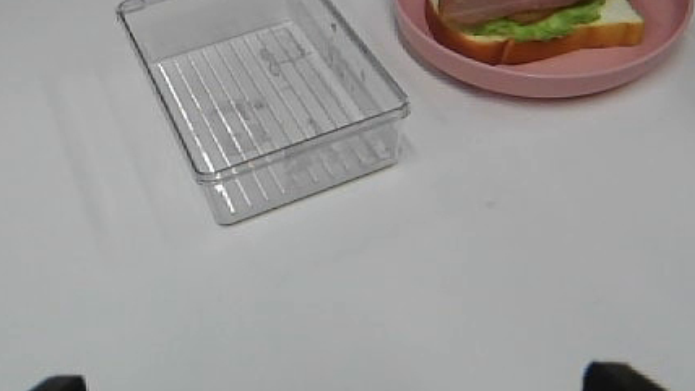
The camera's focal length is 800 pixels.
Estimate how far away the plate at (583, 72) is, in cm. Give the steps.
Real span ≈ 20.4 cm
Opposite edges: (393, 0), (692, 0)
Apparent span = 692 - 393 = 299 px
Depth = focal length · real span / apparent span = 800 · 20.4 / 299 = 54.6 cm
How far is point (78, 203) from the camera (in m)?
0.493
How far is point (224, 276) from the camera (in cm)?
45.1
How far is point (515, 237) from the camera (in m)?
0.459
